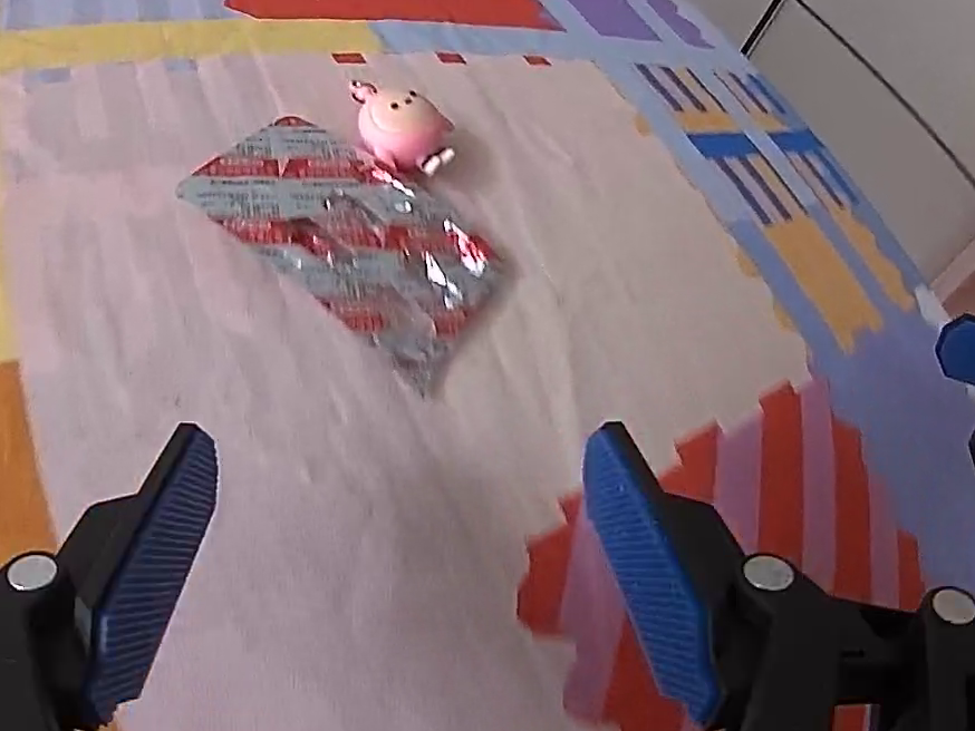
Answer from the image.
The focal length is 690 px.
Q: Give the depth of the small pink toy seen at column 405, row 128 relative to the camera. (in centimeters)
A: 22.3 cm
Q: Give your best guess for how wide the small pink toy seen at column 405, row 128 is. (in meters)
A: 0.031 m
